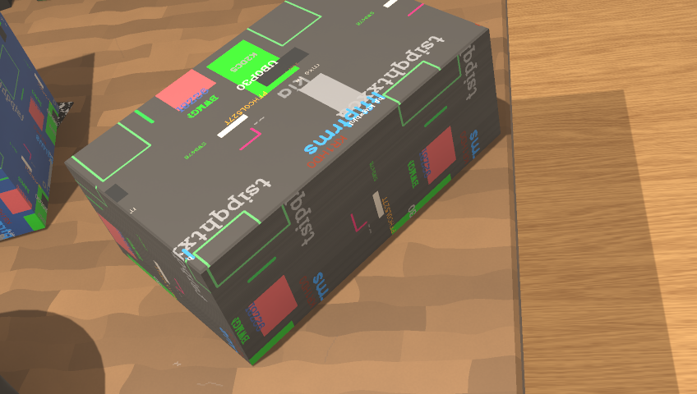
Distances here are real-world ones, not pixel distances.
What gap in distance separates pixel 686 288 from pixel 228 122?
3.176ft

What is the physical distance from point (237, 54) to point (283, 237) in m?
0.10

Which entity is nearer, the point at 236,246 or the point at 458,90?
the point at 236,246

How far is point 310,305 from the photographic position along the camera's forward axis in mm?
330

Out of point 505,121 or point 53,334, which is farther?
point 505,121

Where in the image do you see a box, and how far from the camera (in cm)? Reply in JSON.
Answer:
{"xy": [292, 157], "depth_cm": 30.7}

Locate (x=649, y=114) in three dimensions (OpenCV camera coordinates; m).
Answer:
(0.497, -0.136, 1.370)

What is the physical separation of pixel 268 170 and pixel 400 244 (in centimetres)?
7.2

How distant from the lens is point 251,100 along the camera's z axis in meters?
0.34

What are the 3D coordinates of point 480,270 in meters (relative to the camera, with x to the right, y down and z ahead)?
(0.052, 0.029, 0.328)

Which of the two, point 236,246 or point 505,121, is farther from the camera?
point 505,121

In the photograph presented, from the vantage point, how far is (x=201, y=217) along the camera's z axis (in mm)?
295

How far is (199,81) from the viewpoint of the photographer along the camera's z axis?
35.1 cm

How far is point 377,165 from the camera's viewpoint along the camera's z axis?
32.1cm

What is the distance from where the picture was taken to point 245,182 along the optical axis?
0.993 feet

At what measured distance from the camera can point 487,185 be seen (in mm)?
358

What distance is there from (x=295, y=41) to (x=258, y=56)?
0.056 ft

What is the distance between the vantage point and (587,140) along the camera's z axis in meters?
1.36
